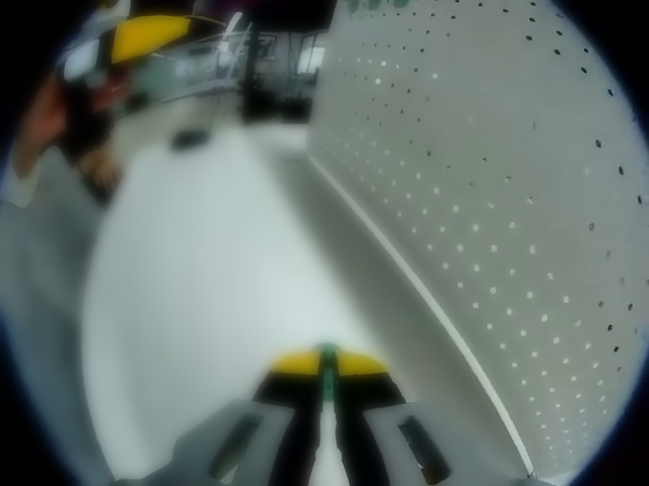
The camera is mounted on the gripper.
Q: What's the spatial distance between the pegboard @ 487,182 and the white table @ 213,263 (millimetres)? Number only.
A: 258
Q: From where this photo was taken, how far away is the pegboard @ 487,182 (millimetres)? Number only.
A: 130
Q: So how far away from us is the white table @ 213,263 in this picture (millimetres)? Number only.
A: 194
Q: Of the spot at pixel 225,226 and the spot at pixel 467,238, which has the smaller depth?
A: spot at pixel 467,238
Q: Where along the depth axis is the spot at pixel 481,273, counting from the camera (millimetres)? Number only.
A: 152
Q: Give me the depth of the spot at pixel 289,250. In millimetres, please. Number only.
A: 227
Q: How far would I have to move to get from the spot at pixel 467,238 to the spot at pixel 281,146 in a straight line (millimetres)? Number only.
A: 400
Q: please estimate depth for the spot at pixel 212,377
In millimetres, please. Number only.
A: 125
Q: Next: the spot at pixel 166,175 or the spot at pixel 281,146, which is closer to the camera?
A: spot at pixel 166,175
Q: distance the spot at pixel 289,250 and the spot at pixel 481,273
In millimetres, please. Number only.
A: 191
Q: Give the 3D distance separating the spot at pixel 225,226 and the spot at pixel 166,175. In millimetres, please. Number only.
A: 200
